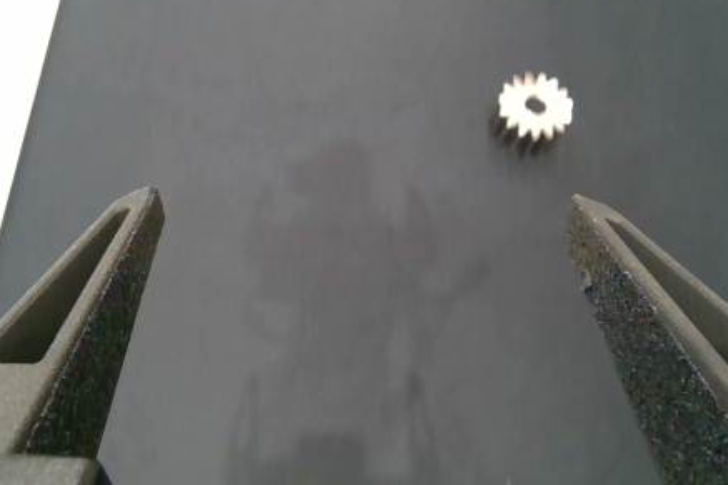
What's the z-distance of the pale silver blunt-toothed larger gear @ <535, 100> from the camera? 378 mm
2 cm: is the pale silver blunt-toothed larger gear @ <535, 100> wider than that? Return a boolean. true
